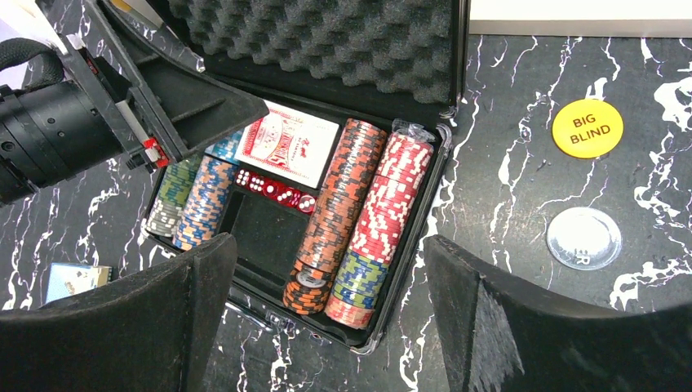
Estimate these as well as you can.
- How far off are the gripper fingertips from the case at column 265, row 224 in centimeters?
- 23.9 centimeters
- How far off is the yellow BIG BLIND button at column 587, row 124 from the hand's fingertips in centimeters?
- 25.6 centimeters
